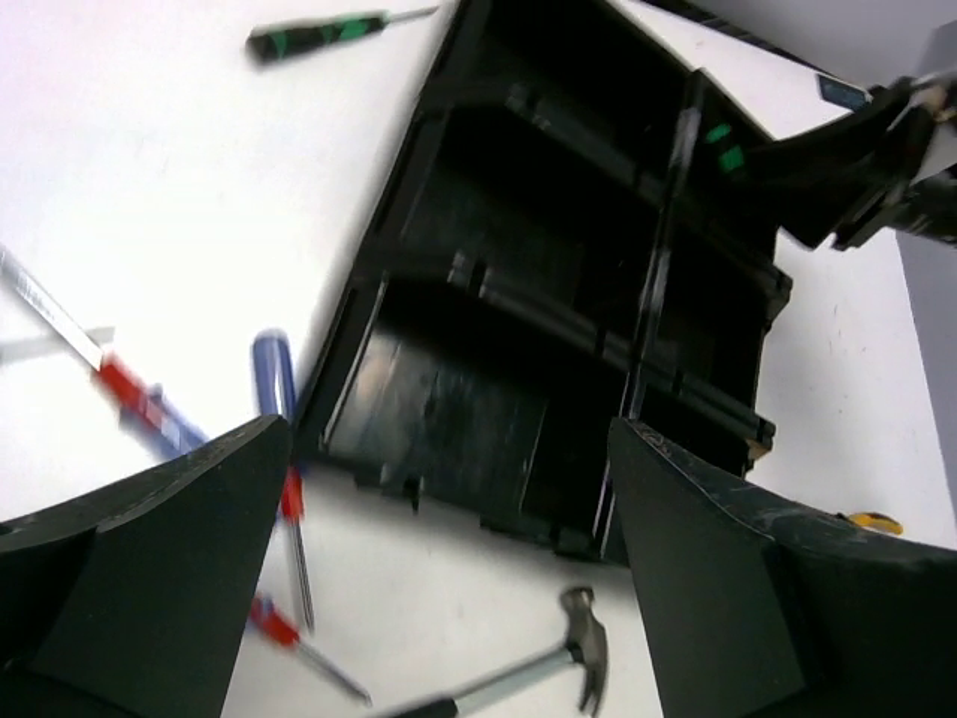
Q: After mirroring the image top-to-bottom, which would appear higher, the hammer seen at column 583, row 646 or the black-green screwdriver seen at column 274, row 44?
A: the hammer
Q: In the camera view, does sliding the black-green screwdriver seen at column 274, row 44 away from the hammer seen at column 583, row 646 mean moving it left or right?
A: left
Q: Which image direction, right or left, takes a centred tool away from the black-green screwdriver seen at column 274, row 44?
A: right
Q: Cropping away the upper part of the picture bit by bit, which of the hammer seen at column 583, row 646 or the black-green screwdriver seen at column 274, row 44 is the last to remain?
A: the hammer
